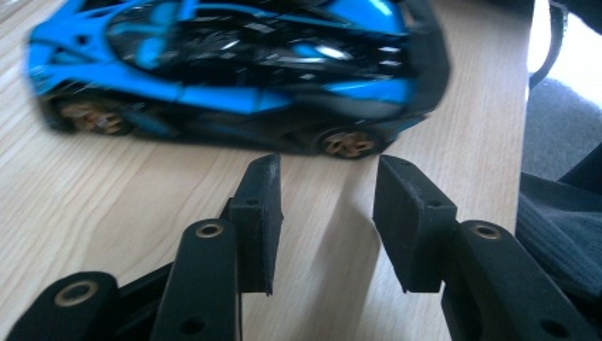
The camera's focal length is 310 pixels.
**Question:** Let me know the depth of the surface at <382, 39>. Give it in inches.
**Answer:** 3.9 in.

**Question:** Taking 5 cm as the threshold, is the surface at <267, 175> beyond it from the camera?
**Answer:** Yep.

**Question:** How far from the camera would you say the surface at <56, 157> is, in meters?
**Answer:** 0.111 m.

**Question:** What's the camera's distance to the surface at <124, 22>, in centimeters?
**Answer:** 10.9 cm.

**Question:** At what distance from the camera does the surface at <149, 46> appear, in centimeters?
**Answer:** 10.4 cm.

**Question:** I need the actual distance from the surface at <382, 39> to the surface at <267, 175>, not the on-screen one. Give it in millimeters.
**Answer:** 57 mm.

